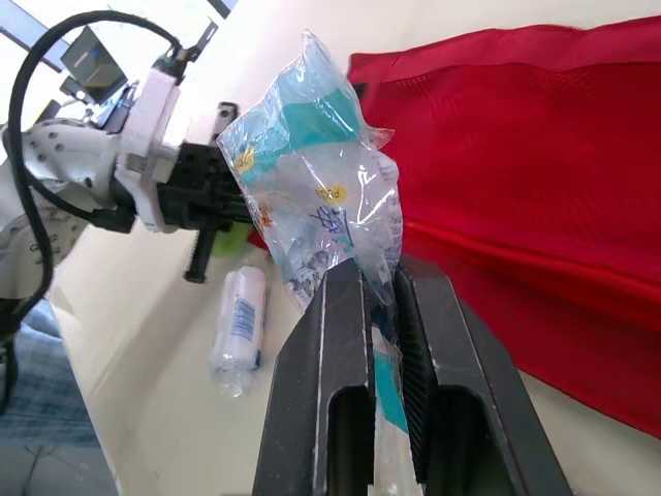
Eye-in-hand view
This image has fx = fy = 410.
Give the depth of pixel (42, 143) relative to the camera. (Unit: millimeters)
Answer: 260
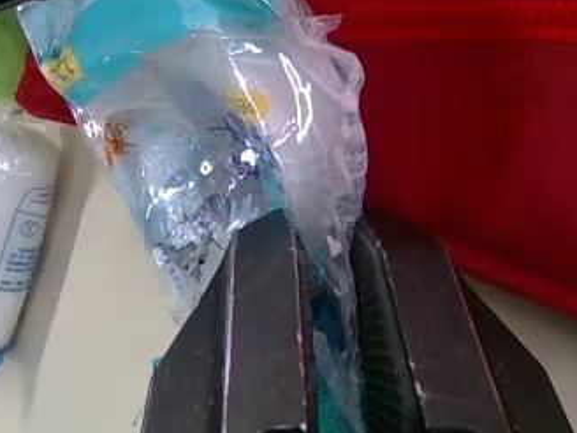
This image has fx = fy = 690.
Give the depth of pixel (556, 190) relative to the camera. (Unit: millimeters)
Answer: 83
